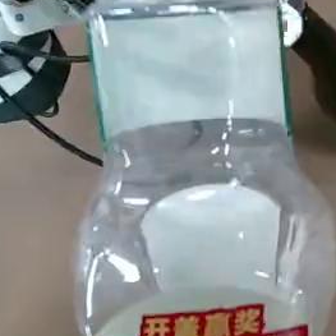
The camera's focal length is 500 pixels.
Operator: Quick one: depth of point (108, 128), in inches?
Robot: 4.1 inches
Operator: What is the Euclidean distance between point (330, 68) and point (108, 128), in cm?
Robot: 30.0 centimeters
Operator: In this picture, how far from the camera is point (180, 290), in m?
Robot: 0.092 meters
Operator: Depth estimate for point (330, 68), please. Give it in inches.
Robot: 14.3 inches
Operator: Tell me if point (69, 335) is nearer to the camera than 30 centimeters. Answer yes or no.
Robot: no
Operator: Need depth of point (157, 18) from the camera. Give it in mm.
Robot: 98 millimeters
